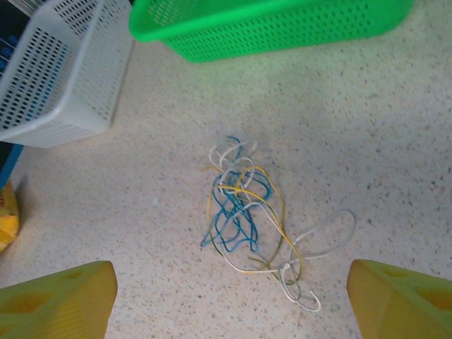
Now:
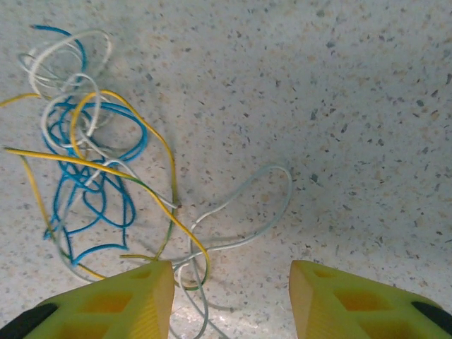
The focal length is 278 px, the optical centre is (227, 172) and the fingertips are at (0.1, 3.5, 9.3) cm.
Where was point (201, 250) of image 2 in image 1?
[298, 257]
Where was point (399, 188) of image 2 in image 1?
[423, 230]
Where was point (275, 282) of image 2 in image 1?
[344, 284]
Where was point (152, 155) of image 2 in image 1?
[271, 204]
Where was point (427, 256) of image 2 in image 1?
[445, 273]
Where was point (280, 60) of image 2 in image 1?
[349, 157]
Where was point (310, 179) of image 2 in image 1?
[366, 222]
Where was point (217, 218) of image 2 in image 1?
[308, 242]
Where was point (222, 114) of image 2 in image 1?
[315, 184]
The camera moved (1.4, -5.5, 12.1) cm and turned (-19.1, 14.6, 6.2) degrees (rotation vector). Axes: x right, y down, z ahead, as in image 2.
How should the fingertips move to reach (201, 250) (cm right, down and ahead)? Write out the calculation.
In image 1: (298, 257)
Lens distortion: small
With the camera's turn undone = (298, 257) rotated by (19.1, -14.6, -6.2) degrees = (227, 157)
Disparity in y = 157 − 250 = -93 px
Pixels from centre = 157 − 172 = -15 px
Depth = (focal length × move down − pixels from centre × move ahead) / disparity = (278 × (-5.5) − (-15) × 12.1) / (-93) = (-1529 − (-181.5)) / (-93) = -1347.5 / (-93) = 14.5 cm
Right of the camera = (x − centre x) × depth / focal length = (201 − 227) × 14.5 / 278 = -1.4 cm
Down from the camera = (y − centre y) × depth / focal length = (250 − 172) × 14.5 / 278 = 4.1 cm
From the fingertips = (right, down, depth) − fingertips = (-1.4, 4.1, 14.5) − (0.1, 3.5, 9.3) = (-1.5, 0.6, 5.2) cm
Would the fingertips close on that exact spot? no
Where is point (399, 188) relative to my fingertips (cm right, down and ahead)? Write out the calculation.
In image 1: (423, 230)
Lens distortion: small
With the camera's turn undone = (423, 230) rotated by (19.1, -14.6, -6.2) degrees = (331, 119)
Disparity in y = 119 − 188 = -69 px
Pixels from centre = 119 − 172 = -53 px
Depth = (focal length × move down − pixels from centre × move ahead) / disparity = (278 × (-5.5) − (-53) × 12.1) / (-69) = (-1529 − (-641.3)) / (-69) = -887.7 / (-69) = 12.9 cm
Right of the camera = (x − centre x) × depth / focal length = (399 − 227) × 12.9 / 278 = 8.0 cm
Down from the camera = (y − centre y) × depth / focal length = (188 − 172) × 12.9 / 278 = 0.7 cm
From the fingertips = (right, down, depth) − fingertips = (8.0, 0.7, 12.9) − (0.1, 3.5, 9.3) = (7.9, -2.8, 3.6) cm
Would the fingertips close on that exact spot? no
